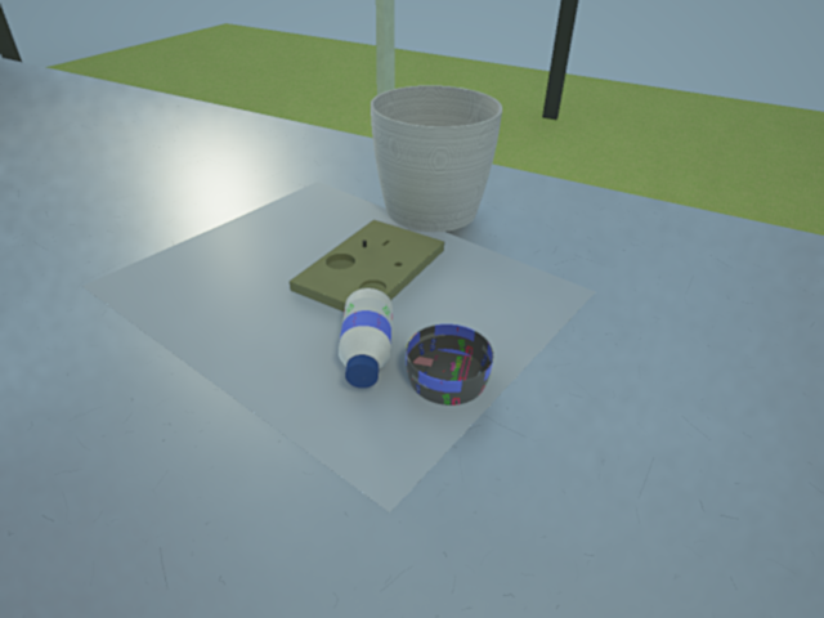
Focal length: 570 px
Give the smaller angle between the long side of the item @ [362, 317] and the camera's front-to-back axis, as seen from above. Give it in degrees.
1 degree.

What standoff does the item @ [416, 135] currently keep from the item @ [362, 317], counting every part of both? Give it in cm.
20 cm.

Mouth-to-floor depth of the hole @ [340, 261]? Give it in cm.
1 cm.

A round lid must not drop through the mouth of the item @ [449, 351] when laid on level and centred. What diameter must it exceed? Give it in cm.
8 cm.

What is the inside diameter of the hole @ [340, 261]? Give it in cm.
4 cm.

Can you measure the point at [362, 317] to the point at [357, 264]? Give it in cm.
15 cm.

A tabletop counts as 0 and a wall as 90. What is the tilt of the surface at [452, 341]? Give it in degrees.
82 degrees.

